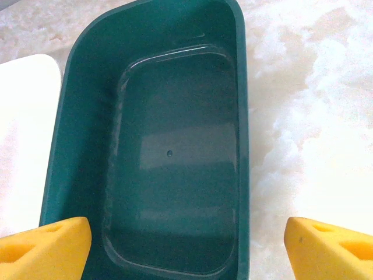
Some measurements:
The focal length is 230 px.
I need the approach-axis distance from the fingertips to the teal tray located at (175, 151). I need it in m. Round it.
Estimated 0.12 m.

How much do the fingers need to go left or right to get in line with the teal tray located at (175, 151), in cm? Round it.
For the teal tray located at (175, 151): 1 cm to the left.

